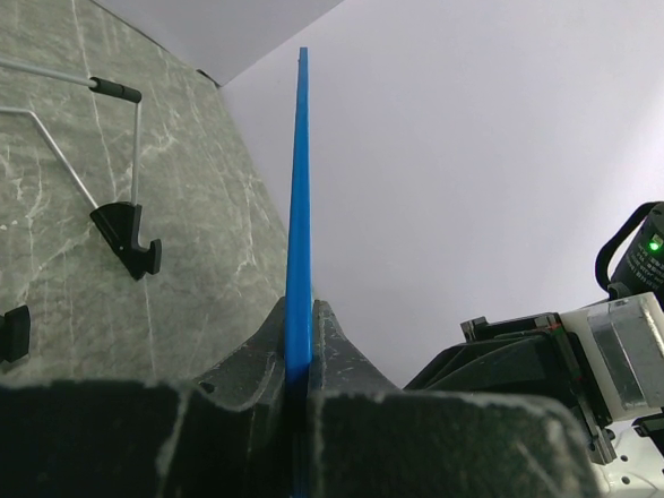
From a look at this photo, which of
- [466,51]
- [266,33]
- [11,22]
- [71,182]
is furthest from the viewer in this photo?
[266,33]

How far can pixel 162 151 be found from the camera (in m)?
0.549

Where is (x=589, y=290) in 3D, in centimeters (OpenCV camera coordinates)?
(41.3, 6.6, 70.9)

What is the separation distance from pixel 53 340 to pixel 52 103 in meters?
0.239

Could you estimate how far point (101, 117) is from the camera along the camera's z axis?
466 mm

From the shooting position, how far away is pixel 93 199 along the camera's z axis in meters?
0.396

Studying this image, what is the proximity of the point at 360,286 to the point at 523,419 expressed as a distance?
0.781m

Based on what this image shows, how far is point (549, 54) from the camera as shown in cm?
72.8

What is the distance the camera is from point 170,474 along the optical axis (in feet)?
0.113

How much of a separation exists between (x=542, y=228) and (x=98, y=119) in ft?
2.155

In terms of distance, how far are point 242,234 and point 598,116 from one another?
0.591 m

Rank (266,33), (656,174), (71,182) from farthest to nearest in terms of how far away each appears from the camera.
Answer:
(266,33) > (656,174) > (71,182)

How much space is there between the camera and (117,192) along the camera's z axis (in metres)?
0.430

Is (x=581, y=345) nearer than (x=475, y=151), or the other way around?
(x=581, y=345)

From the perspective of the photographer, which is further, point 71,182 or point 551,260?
point 551,260

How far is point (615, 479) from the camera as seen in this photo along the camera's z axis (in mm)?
441

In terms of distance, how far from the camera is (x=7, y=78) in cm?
37.3

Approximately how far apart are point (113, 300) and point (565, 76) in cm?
73.9

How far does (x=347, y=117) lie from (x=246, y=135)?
207 mm

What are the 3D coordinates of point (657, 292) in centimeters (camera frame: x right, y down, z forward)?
(18.0, 2.4, 24.5)

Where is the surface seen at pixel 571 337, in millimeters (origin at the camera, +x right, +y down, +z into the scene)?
(127, 47, 234)

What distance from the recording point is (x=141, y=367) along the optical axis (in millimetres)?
351

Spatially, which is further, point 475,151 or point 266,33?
point 266,33
